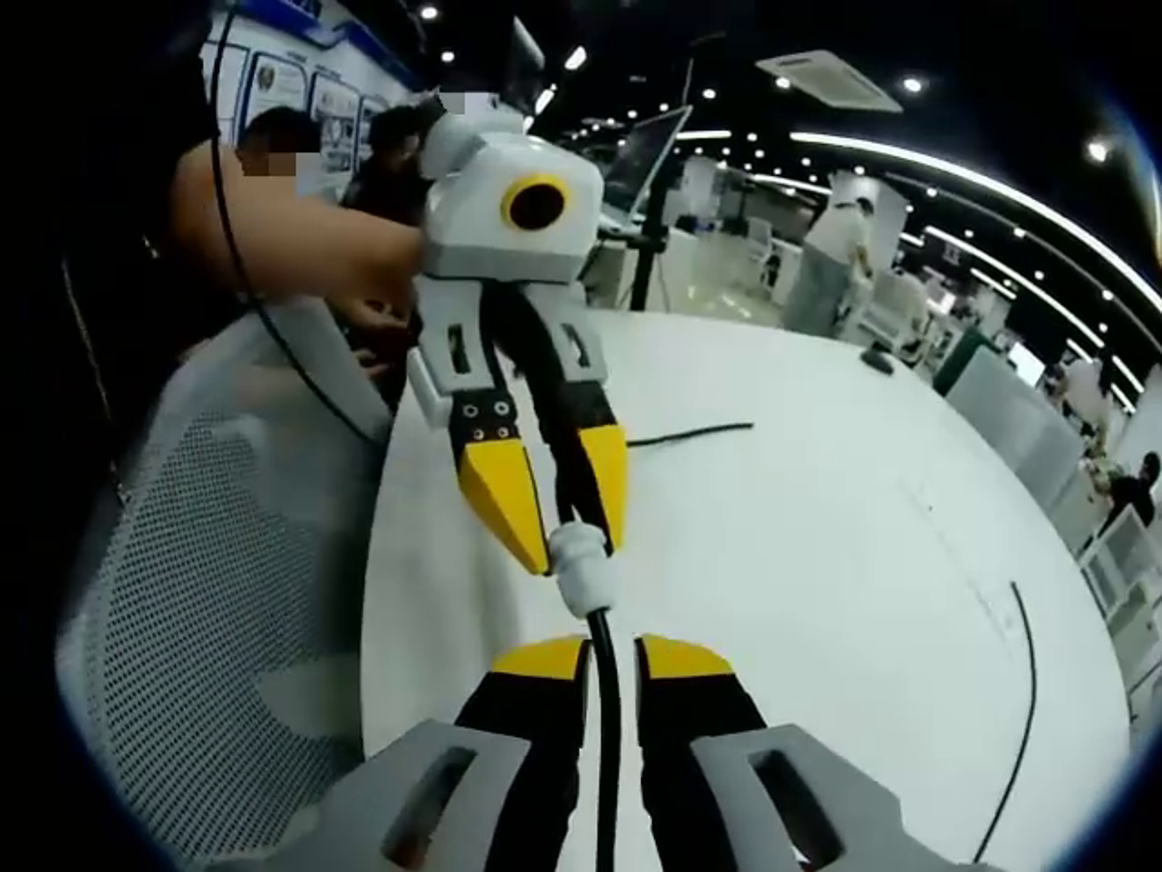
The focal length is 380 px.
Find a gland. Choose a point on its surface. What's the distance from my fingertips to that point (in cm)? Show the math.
Where the fingertips would meet: at (606, 627), depth ≈ 12.5 cm
Gland: at (580, 569), depth ≈ 12.0 cm
Forward = object depth - fingertip depth = 12.0 - 12.5 = -0.5 cm
Right of the fingertips ≈ -0.9 cm
Down from the fingertips ≈ -2.4 cm
Total distance = sqrt(forward^2 + right^2 + down^2) = sqrt((-0.5)^2 + (-0.9)^2 + (-2.4)^2) = 2.6 cm
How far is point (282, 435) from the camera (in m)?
0.20
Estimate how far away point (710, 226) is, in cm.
460.9
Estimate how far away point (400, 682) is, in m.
0.17
